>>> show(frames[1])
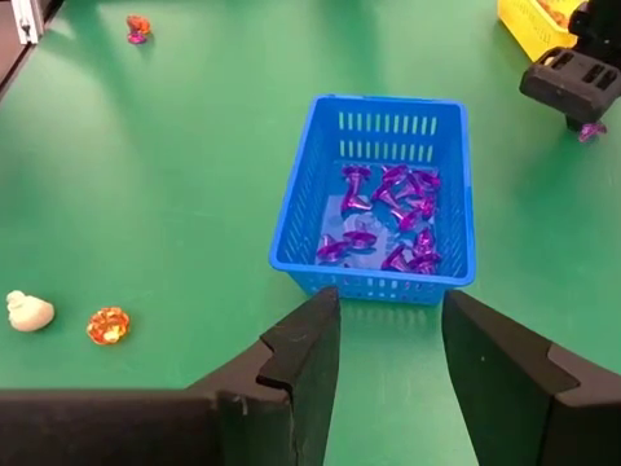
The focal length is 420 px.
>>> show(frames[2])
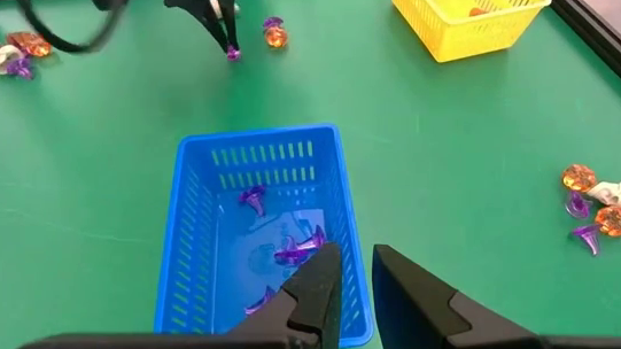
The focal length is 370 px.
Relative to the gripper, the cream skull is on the right.
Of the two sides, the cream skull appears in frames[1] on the left.
